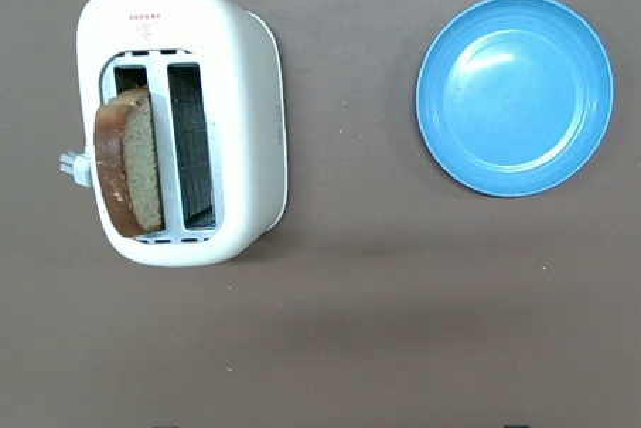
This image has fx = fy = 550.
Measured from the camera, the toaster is 16.0 inches away.
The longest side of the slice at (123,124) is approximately 4.0 inches.
